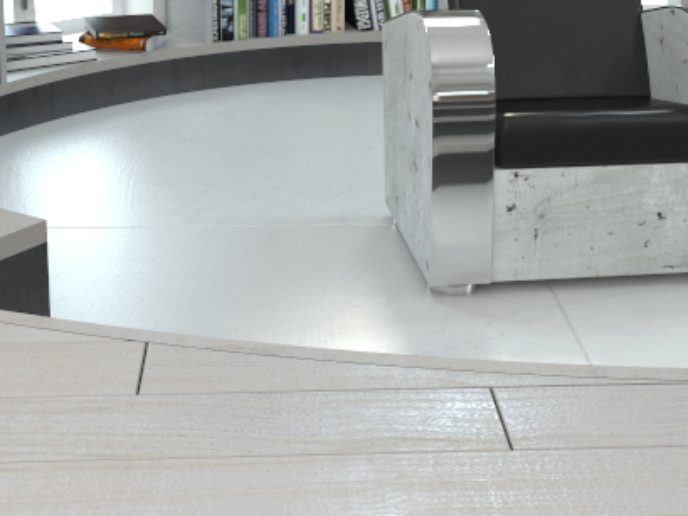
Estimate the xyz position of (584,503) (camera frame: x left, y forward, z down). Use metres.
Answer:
(-0.20, 1.27, 0.20)

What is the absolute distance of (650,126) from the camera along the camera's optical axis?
3.54 metres

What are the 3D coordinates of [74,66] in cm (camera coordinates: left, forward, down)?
(93, 514, -66)

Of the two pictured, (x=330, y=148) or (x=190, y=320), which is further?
(x=330, y=148)

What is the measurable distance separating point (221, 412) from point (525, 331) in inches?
80.4

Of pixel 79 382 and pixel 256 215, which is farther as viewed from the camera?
pixel 256 215

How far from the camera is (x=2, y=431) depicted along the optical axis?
1.39 meters

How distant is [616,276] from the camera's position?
12.3 ft

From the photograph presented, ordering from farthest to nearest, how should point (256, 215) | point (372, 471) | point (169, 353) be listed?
point (256, 215) > point (169, 353) > point (372, 471)

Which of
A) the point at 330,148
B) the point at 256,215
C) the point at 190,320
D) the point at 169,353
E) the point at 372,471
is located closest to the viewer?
the point at 372,471

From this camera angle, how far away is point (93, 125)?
507 cm

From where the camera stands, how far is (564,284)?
3.68 meters

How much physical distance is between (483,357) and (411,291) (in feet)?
1.35

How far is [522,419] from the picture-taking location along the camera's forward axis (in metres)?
1.42

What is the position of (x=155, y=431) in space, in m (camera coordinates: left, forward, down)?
(0.17, 1.39, 0.16)

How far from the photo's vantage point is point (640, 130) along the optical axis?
3.54m

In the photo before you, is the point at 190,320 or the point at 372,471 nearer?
the point at 372,471

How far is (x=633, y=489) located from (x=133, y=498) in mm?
422

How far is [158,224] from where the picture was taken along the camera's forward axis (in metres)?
4.09

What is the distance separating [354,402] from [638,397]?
0.91 feet

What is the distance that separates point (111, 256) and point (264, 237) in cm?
41

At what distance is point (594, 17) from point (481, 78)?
0.65 meters

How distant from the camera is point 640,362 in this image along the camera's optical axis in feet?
10.7
